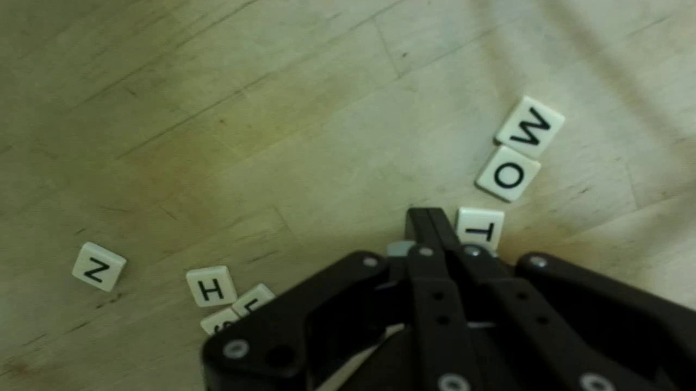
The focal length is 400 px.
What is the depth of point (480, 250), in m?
0.13
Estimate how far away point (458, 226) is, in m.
0.17
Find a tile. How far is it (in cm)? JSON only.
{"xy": [100, 264], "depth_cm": 17.8}
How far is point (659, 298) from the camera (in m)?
0.10
